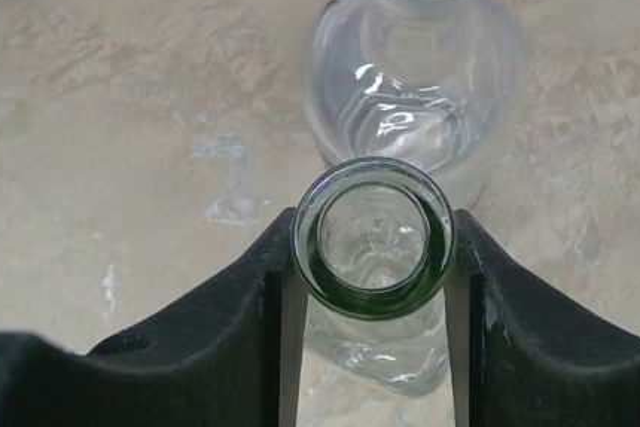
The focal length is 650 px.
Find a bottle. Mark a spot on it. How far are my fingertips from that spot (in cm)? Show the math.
Where the fingertips would meet: pixel (377, 222), depth ~ 15.0 cm
Bottle: pixel (374, 231), depth ~ 12.3 cm
Ahead = object depth - fingertip depth = 12.3 - 15.0 = -2.7 cm
Right of the fingertips ~ 0.0 cm
Down from the fingertips ~ -0.1 cm
Distance = sqrt(ahead**2 + right**2 + down**2) = sqrt((-2.7)**2 + 0.0**2 + (-0.1)**2) = 2.7 cm
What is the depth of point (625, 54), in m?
0.402
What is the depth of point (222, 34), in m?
0.408
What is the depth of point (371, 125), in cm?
24.2
